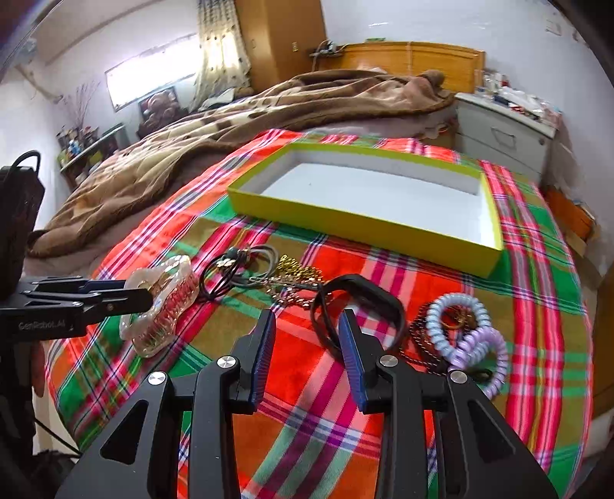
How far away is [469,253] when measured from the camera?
0.498 feet

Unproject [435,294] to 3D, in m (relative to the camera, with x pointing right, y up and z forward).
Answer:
(0.099, -0.028, 0.159)

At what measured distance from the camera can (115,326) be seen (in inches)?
6.69

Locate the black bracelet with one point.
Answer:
[359,307]

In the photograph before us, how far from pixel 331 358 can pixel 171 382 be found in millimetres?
100

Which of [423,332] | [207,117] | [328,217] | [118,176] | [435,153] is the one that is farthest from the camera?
[207,117]

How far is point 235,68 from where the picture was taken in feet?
6.054

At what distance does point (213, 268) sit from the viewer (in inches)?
8.36

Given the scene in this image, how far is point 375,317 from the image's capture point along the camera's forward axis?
0.515 ft

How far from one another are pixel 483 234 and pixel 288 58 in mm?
2111

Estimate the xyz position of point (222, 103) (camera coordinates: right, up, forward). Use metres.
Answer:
(-0.820, 1.528, 1.878)

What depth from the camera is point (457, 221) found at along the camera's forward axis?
0.209 meters

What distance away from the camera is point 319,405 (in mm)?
119

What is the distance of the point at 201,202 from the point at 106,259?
16.6 centimetres

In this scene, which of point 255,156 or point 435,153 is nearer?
point 435,153

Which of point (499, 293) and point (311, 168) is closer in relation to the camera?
point (499, 293)

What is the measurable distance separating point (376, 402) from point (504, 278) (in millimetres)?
179

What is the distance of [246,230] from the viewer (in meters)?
0.238
